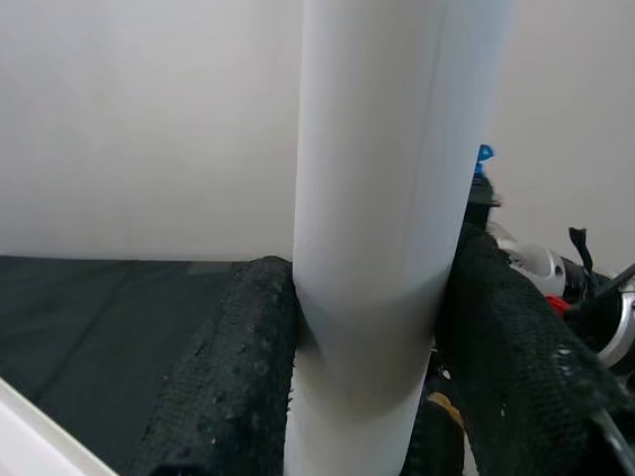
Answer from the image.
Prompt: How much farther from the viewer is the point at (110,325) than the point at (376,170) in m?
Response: by 0.441 m

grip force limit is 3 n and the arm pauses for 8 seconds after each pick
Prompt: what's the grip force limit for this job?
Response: 3 n

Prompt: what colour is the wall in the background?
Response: white or light grey

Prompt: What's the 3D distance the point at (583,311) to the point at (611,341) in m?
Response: 0.023 m

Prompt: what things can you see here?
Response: white cylinder, dark gripper fingers, pale wall, dark surface, cluttered items on the right

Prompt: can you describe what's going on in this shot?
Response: a smooth white cylinder stands upright between two dark, rough-textured gripper fingers. behind it there's a plain pale wall and a dark surface off to the left. on the right is a jumble of black, white and red items, with a bit of blue higher up.

